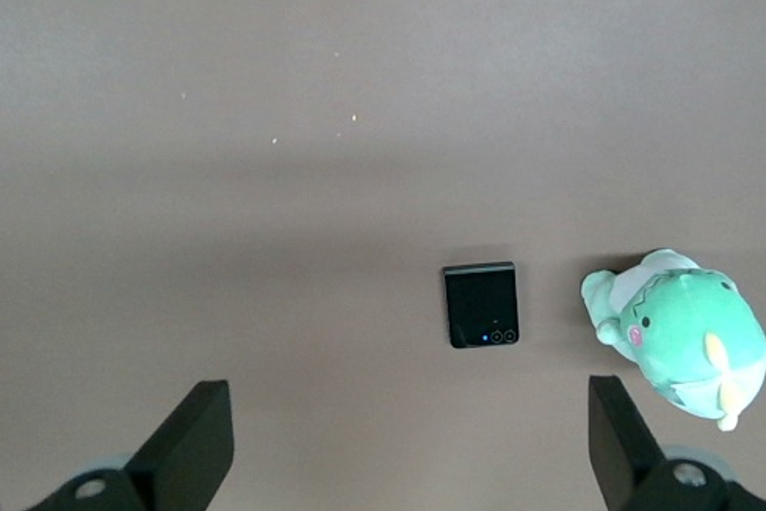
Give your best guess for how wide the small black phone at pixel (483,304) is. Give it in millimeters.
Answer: 70 mm
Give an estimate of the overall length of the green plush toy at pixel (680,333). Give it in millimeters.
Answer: 151 mm
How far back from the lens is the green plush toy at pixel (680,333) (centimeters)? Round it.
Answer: 44 cm
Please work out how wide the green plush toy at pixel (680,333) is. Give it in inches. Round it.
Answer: 4 in
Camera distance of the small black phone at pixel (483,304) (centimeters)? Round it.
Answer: 60 cm
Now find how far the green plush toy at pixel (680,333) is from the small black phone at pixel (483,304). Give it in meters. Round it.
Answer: 0.21 m
